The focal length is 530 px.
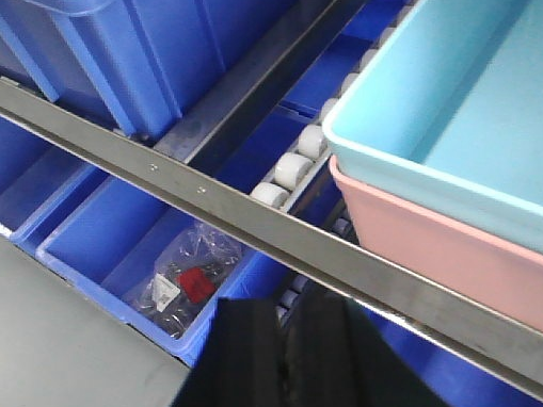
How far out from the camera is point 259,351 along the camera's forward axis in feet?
0.305

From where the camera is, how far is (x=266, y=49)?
1.706 feet

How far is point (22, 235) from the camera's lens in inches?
40.67

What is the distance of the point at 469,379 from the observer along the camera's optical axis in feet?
2.615

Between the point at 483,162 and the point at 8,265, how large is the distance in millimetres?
1538

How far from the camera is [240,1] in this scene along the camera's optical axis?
49.5cm

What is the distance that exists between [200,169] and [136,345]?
991mm

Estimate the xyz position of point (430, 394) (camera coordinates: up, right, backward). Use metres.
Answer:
(-0.029, 0.024, -0.079)

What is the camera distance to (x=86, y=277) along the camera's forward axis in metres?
1.016

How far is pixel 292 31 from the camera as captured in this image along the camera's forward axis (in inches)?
20.75

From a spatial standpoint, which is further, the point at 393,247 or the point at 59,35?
the point at 59,35

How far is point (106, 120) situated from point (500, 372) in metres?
0.400

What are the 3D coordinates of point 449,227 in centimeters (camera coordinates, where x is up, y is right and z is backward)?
(-1.2, 9.0, -26.5)

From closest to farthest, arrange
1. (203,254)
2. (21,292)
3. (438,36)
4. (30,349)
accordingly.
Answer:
(438,36) → (203,254) → (30,349) → (21,292)

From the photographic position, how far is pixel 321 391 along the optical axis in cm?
8.3

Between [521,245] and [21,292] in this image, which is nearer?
[521,245]

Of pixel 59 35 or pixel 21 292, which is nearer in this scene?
pixel 59 35

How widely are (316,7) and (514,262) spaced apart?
376 mm

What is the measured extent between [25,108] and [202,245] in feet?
1.448

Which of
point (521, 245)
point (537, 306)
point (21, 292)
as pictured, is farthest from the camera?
point (21, 292)

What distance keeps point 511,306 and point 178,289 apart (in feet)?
2.445

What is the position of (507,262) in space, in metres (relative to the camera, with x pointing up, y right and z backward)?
(-0.029, 0.117, -0.260)

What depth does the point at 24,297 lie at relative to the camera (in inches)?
58.98
